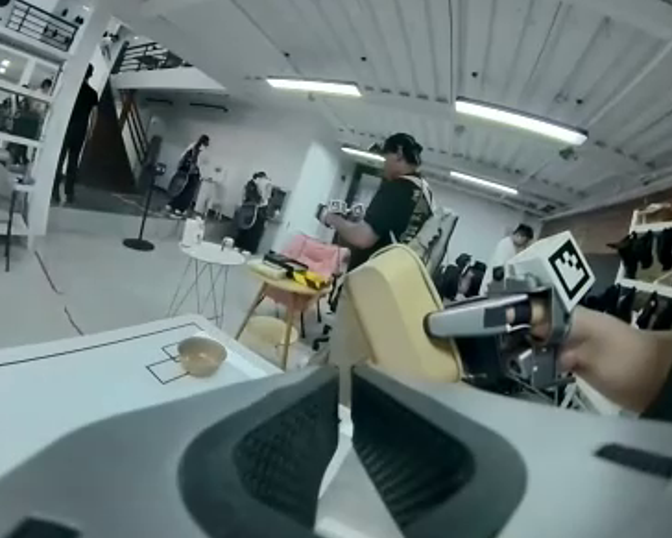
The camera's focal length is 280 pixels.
how far away is the point at (255, 365) from the container at (396, 307)
Answer in cm. Don't use digits. Answer: Fifty-seven centimetres.
I'd like to know which is nearer the camera: the container at (396, 307) or the point at (216, 54). Answer: The container at (396, 307).
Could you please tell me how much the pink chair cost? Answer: Sorry, the photo can't show that.
please estimate depth for the point at (560, 97)
Answer in cm. Don't use digits. Answer: One hundred eighty-three centimetres.
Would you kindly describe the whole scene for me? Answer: This is a wide-angle view of a bright indoor workspace with white walls and long ceiling lights. A gripper's dark jaws fill the foreground, beside a white table with a small bowl and a hand-held device near a yellow object. Several people stand further back among small tables, a pink chair and shelves.
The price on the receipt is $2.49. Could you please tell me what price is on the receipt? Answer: The price on the receipt is $2.49.
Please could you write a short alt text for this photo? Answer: A gripper's view of a white table with a small bowl, with people standing in a busy workspace behind it.
How far away from the viewer does the point at (372, 328) sit, in cm? Don't use digits. Answer: Thirty centimetres.
